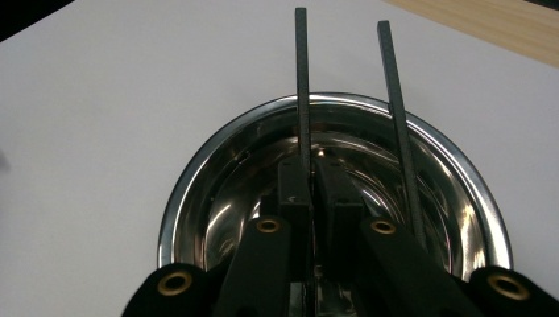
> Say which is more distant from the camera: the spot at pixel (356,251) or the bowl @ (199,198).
the bowl @ (199,198)
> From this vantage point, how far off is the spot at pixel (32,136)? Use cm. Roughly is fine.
around 23 cm
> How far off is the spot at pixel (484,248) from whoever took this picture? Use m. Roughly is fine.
around 0.11 m
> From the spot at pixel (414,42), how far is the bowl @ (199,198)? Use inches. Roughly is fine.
around 8 in
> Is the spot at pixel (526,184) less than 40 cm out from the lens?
yes
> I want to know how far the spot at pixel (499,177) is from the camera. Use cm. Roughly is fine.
around 17 cm
